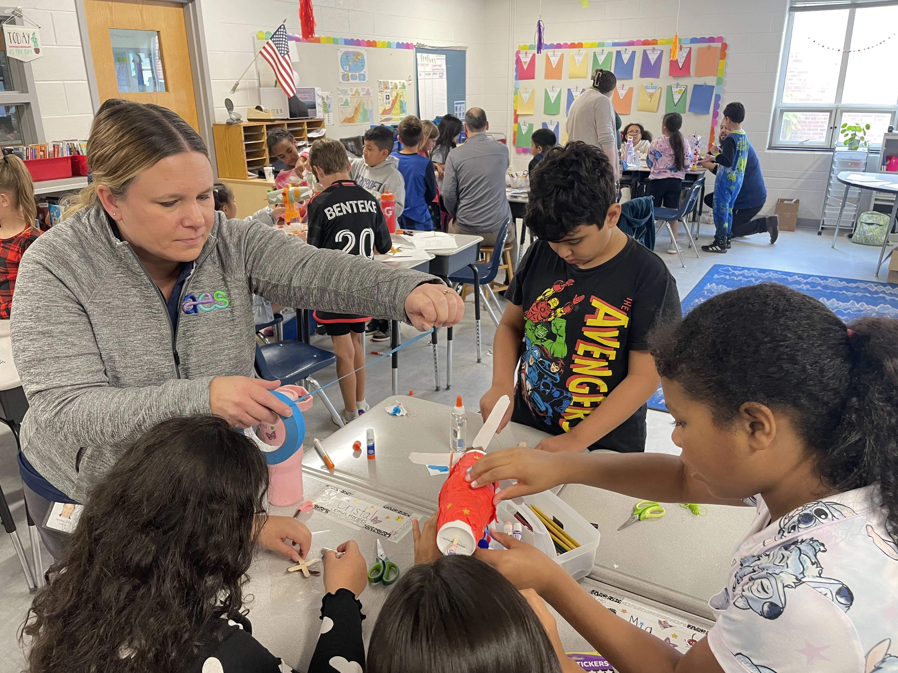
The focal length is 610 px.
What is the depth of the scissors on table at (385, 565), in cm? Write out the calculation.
Edge pixels: (377, 539), (377, 583)
Actual span across the view ~ 8.1 cm
Span in the image = 583 - 539 = 44 px
Depth = focal length * actual span / span in the image = 610 * 8.1 / 44 = 112.3 cm
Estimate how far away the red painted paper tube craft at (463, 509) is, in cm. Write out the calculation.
Edge pixels: (472, 449), (466, 554)
Actual span across the view ~ 16.8 cm
Span in the image = sqrt((472 - 466)**2 + (554 - 449)**2) = 105 px
Depth = focal length * actual span / span in the image = 610 * 16.8 / 105 = 97.6 cm
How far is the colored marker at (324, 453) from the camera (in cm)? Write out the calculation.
Edge pixels: (313, 438), (332, 469)
Actual span across the view ~ 9.1 cm
Span in the image = sqrt((332 - 313)**2 + (469 - 438)**2) = 36 px
Depth = focal length * actual span / span in the image = 610 * 9.1 / 36 = 154.2 cm
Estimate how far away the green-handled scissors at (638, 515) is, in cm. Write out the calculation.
Edge pixels: (618, 527), (665, 512)
Actual span across the view ~ 10.3 cm
Span in the image = sqrt((665 - 618)**2 + (527 - 512)**2) = 49 px
Depth = focal length * actual span / span in the image = 610 * 10.3 / 49 = 128.2 cm
